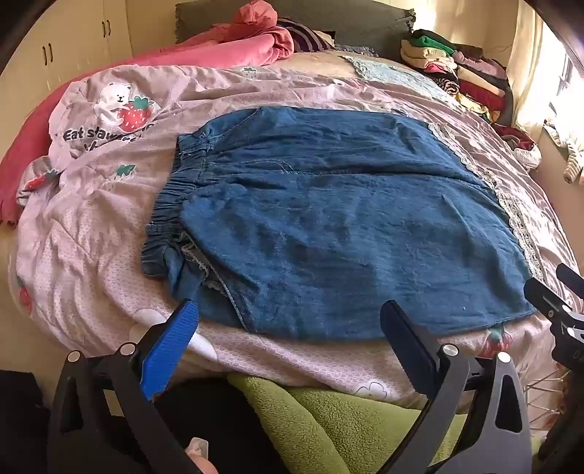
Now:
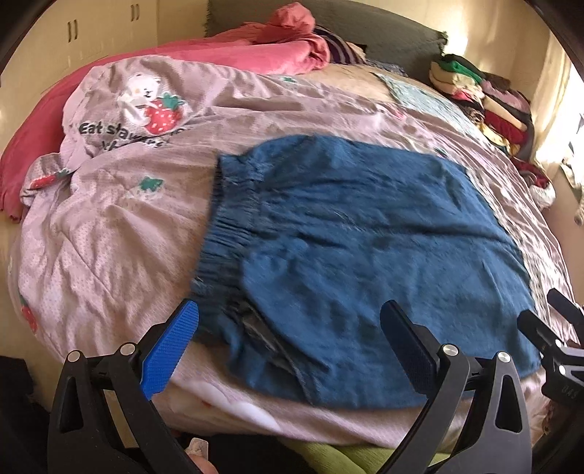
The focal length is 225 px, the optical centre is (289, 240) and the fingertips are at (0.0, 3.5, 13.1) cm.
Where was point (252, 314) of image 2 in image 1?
[189, 241]
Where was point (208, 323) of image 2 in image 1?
[155, 254]
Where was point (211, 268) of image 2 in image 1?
[161, 213]
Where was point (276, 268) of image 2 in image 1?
[215, 207]
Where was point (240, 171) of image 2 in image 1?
[195, 145]
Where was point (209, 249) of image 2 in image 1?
[161, 199]
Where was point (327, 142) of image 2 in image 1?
[272, 111]
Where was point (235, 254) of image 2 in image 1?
[180, 199]
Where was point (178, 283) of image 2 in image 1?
[140, 234]
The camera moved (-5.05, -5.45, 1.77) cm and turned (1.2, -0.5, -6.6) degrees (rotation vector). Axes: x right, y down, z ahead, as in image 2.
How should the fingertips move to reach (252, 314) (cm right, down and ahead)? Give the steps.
Match in image 1: (189, 241)
Lens distortion: small
Without the rotation = (189, 241) rotated by (-1.2, 0.5, 6.6) degrees = (192, 234)
Shift in y = 234 - 314 = -80 px
Pixels from centre = 234 - 240 = -6 px
Depth = (focal length * move down - pixels from centre * move ahead) / shift = (225 * (-5.45) - (-6) * 1.77) / (-80) = (-1226.25 - (-10.62)) / (-80) = -1215.63 / (-80) = 15.2 cm
Right of the camera: about -2.6 cm
Down from the camera: about 5.3 cm
Offset = (right, down, depth) - fingertips = (-2.6, 5.3, 15.2) - (0.0, 3.5, 13.1) = (-2.6, 1.8, 2.1) cm
Between the fingers? no
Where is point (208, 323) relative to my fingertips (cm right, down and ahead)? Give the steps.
Match in image 1: (155, 254)
Lens distortion: too large to triangulate
Depth by eye: about 14.1 cm
Right of the camera: about -5.6 cm
Down from the camera: about 5.8 cm
Offset = (right, down, depth) - fingertips = (-5.6, 5.8, 14.1) - (0.0, 3.5, 13.1) = (-5.6, 2.3, 1.0) cm
Between the fingers? no
